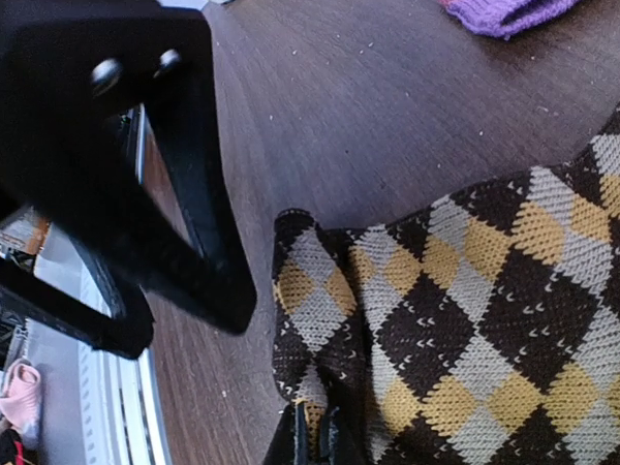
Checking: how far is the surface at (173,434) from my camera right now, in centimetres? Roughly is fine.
approximately 15 cm
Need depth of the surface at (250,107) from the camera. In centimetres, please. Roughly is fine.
approximately 20 cm
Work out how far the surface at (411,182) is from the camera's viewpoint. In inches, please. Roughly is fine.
approximately 4 in
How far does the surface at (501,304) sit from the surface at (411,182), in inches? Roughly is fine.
approximately 2 in
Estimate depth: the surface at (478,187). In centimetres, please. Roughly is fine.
approximately 8 cm
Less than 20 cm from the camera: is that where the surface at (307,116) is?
yep
